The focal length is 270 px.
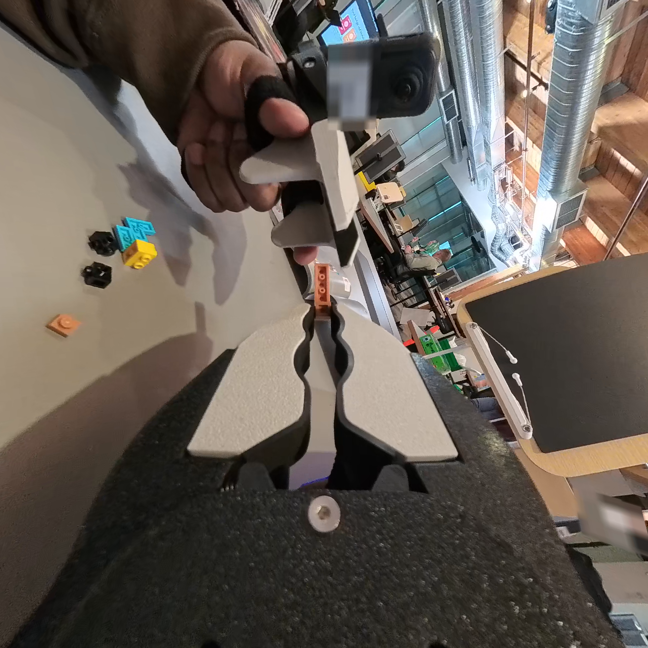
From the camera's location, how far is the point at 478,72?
4.078 m

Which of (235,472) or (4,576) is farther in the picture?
(4,576)

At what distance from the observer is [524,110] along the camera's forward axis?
4.058 metres

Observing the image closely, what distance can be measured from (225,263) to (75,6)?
0.166m

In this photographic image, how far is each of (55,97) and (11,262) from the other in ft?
0.413

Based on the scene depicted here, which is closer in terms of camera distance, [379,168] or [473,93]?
[379,168]

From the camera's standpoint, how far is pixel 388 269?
4059mm

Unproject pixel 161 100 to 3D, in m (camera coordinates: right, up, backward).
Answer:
(-0.113, 0.155, -0.189)

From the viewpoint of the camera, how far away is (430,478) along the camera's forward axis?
0.196 feet

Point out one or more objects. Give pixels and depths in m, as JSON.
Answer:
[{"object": "clenched orange-brown studded brick", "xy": [321, 285], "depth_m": 0.147}]

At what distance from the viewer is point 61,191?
0.146 meters

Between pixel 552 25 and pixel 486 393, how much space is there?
137.25 inches

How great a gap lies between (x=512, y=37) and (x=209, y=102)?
5727 mm

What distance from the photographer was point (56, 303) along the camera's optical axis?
4.85 inches

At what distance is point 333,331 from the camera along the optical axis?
0.119m

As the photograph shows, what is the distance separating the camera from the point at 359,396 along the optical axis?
0.079 m

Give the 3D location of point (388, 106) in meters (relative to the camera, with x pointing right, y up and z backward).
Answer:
(0.050, 0.167, -0.209)

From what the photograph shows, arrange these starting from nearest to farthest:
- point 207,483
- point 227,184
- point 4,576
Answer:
1. point 207,483
2. point 4,576
3. point 227,184
